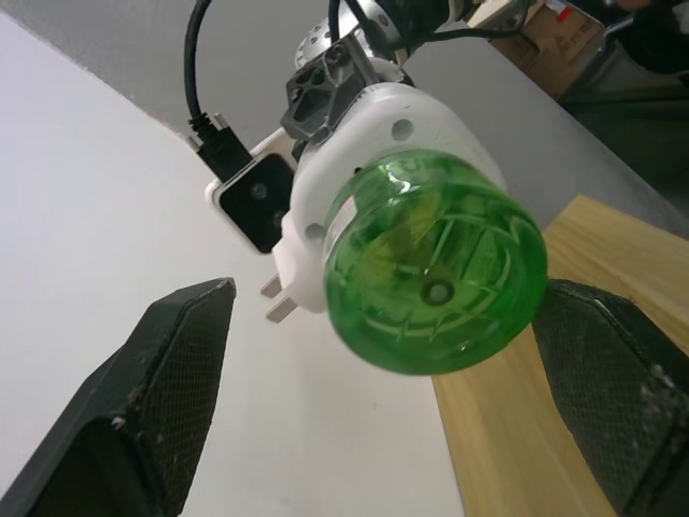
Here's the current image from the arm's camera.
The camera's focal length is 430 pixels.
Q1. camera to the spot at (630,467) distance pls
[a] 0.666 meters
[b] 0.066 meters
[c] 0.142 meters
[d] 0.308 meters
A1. b

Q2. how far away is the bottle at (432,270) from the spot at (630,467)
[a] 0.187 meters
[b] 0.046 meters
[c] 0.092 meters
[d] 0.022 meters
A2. b

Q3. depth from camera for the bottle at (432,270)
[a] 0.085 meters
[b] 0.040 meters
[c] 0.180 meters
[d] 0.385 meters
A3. a

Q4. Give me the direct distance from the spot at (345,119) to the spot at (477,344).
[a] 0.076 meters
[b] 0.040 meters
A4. a

